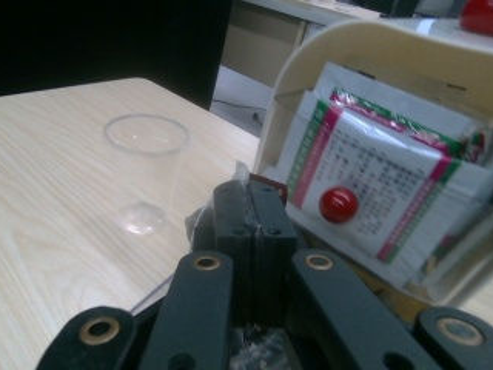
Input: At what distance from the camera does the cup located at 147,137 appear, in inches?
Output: Approximately 12.0 in.
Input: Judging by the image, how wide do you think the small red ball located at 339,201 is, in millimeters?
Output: Approximately 17 mm.
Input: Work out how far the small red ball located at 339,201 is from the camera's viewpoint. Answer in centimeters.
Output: Approximately 15.4 cm.
